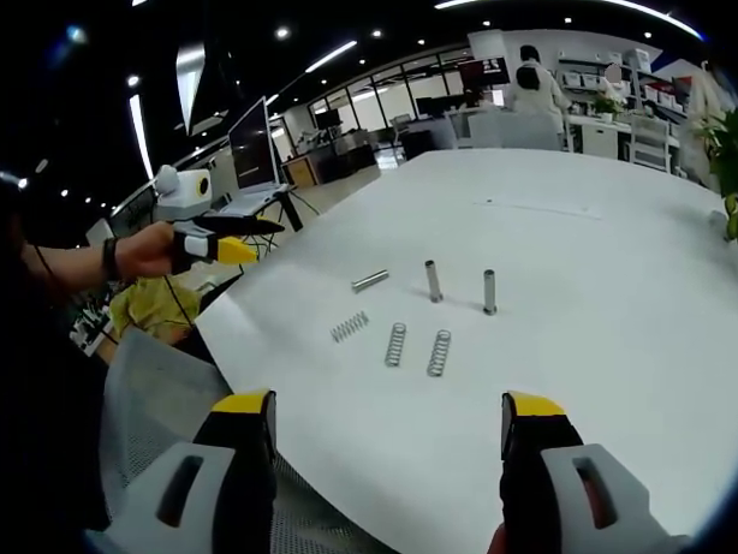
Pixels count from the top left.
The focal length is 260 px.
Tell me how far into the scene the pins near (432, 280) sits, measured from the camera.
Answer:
0.305 m
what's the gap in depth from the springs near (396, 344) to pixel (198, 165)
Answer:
4.231 m
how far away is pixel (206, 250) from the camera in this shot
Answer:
0.234 m
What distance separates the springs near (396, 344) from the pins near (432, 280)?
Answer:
0.089 m
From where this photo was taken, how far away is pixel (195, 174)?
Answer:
0.254 m
